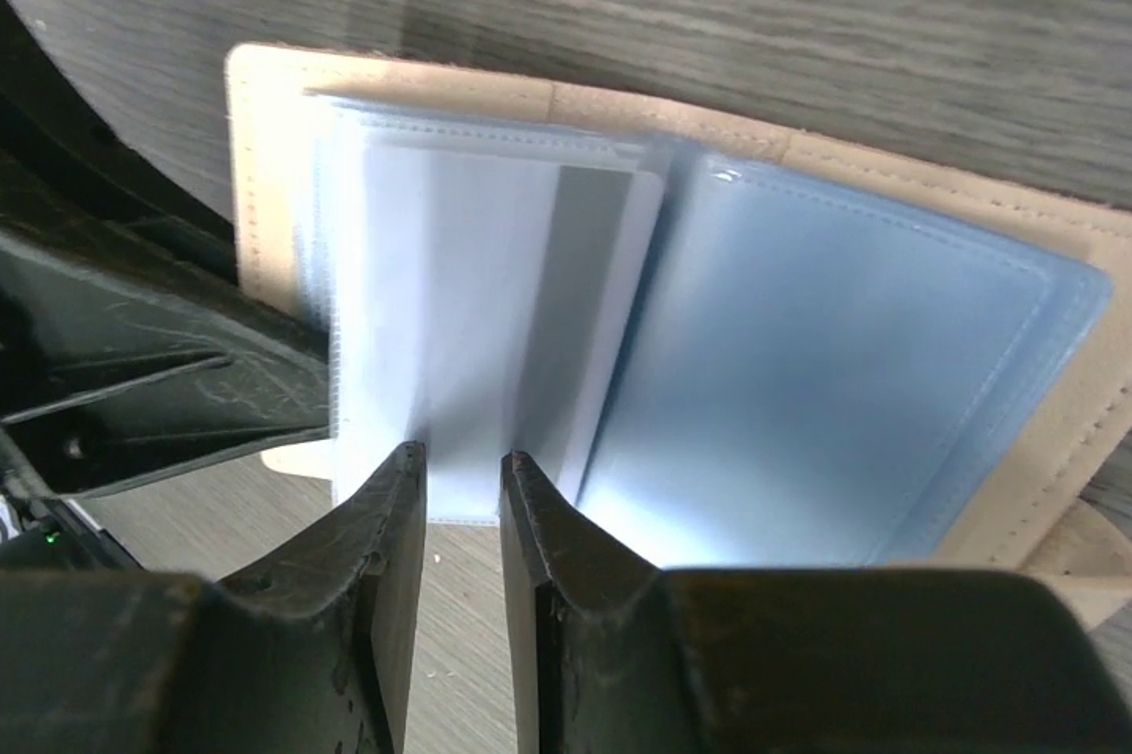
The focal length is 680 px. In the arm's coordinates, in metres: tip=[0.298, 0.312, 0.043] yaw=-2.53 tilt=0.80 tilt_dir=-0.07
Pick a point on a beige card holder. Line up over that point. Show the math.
Beige card holder: at (1085, 417)
Where the gripper would land: (461, 455)
Offset right in the image ≈ 0.098 m
Offset up in the image ≈ 0.030 m
Image right, in the arm's axes = (cos(yaw), sin(yaw)) = (cos(-2.53), sin(-2.53)) = (-0.819, -0.574)
Image up, in the arm's axes = (-sin(yaw), cos(yaw)) = (0.574, -0.819)
Move = offset right × image right + offset up × image up = 0.098 × (-0.819, -0.574) + 0.030 × (0.574, -0.819) = (-0.063, -0.081) m
New position = tip + move = (0.298, 0.312) + (-0.063, -0.081) = (0.235, 0.231) m
Length of the move = √((-0.063)² + (-0.081)²) = 0.103 m
Lined up before moving (within 0.02 m)? 0.103 ≥ 0.02, so no
